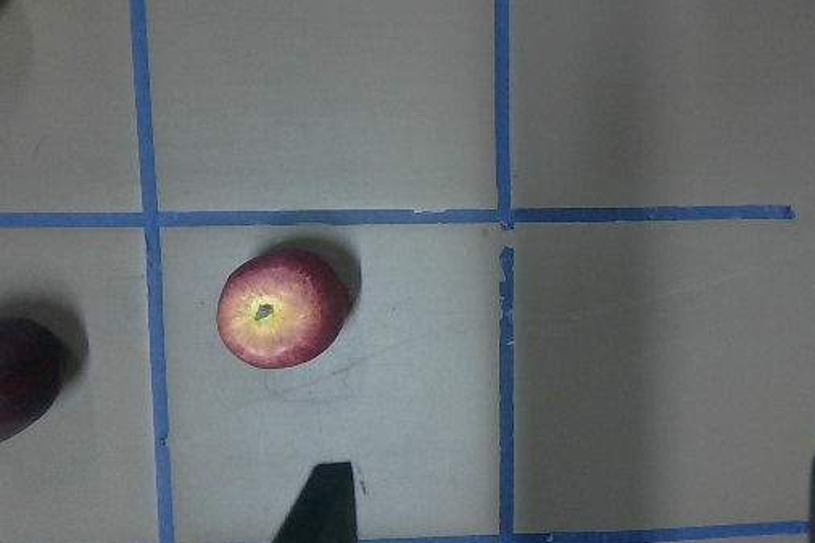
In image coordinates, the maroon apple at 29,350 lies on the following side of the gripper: left.
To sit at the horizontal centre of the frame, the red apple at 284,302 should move right.
